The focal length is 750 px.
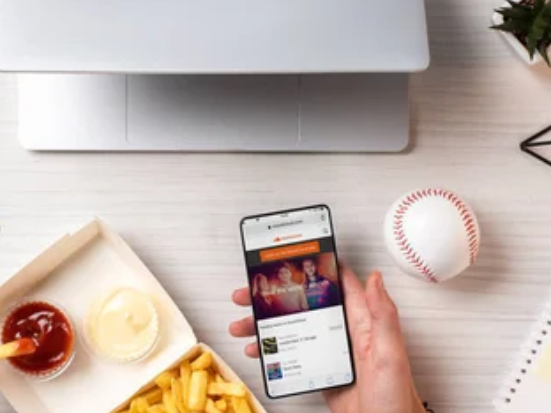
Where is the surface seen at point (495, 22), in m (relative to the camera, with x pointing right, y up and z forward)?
(0.25, 0.21, 0.86)

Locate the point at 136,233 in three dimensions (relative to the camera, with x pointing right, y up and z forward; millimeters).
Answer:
(-156, -31, 835)

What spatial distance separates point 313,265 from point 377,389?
0.14 meters

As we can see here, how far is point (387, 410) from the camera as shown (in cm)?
79

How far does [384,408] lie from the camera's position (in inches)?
31.0

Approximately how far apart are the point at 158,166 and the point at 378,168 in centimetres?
25

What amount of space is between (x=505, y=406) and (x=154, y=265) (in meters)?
0.41

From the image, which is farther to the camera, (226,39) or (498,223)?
(498,223)

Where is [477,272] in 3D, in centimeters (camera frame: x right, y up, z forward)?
(22, -7, 85)

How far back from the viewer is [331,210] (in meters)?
0.85

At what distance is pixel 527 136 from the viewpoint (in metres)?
0.86

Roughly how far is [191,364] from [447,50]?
17.8 inches

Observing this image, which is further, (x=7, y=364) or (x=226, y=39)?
(x=7, y=364)

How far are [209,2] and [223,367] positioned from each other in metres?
0.38

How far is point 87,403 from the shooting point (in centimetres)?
82

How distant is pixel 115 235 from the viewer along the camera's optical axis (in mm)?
797

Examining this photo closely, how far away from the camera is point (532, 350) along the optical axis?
845mm

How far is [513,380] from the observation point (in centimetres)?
84

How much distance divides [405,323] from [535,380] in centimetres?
15

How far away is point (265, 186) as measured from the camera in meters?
0.84

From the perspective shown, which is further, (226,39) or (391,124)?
(391,124)
